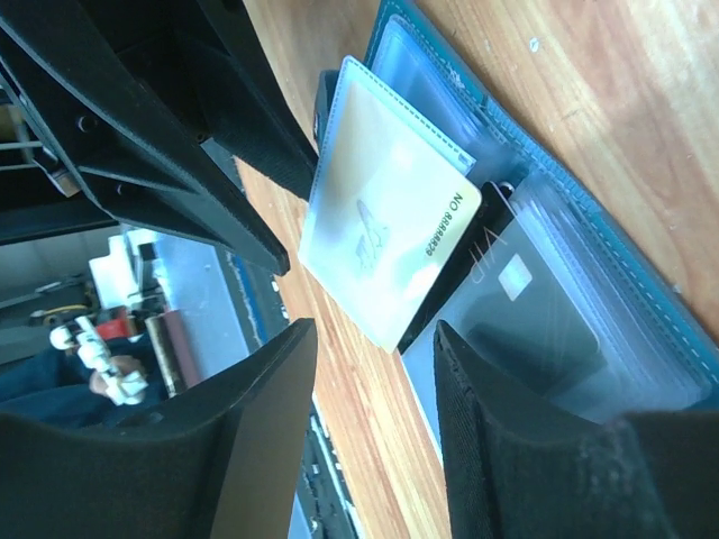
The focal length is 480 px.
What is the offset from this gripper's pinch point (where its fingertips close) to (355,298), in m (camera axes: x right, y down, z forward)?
(-0.005, -0.008, 0.034)

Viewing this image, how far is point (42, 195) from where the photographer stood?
435.4 cm

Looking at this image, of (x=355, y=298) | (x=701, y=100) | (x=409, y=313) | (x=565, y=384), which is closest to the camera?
(x=701, y=100)

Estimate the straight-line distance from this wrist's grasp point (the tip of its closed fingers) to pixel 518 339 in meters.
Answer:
0.046

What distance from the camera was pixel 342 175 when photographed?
0.163 metres

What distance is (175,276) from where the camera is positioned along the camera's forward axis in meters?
0.694

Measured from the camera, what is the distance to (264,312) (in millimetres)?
379

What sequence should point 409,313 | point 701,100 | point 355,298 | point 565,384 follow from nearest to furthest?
point 701,100 < point 565,384 < point 409,313 < point 355,298

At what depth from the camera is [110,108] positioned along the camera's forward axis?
0.141m

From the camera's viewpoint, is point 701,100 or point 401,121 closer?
point 701,100

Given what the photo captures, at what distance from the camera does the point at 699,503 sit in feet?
0.094

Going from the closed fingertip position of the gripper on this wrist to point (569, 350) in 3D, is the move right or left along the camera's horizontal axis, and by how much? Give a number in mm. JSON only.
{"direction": "right", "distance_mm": 45}

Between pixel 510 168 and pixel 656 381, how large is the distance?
0.204ft

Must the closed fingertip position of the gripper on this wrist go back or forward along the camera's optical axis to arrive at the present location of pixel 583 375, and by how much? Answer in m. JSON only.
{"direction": "back", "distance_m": 0.044}

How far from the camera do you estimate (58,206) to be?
13.758 feet

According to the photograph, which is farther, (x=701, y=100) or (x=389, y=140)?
(x=389, y=140)

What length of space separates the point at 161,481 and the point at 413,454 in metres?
0.194

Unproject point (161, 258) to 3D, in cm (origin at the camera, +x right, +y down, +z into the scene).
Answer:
(-30.5, -1.7, 76.6)

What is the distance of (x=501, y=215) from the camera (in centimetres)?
12.5

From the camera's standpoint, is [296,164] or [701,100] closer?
[701,100]

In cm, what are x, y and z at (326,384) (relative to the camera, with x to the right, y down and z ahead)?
(-2.0, 7.2, 30.3)

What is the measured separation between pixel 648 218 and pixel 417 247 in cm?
6.5

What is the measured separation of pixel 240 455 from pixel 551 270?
78mm

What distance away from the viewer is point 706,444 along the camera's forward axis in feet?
0.101

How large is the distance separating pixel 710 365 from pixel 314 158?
0.435ft

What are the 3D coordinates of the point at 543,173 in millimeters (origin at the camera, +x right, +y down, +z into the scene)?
(48, -25, 122)

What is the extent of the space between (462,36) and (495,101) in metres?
0.027
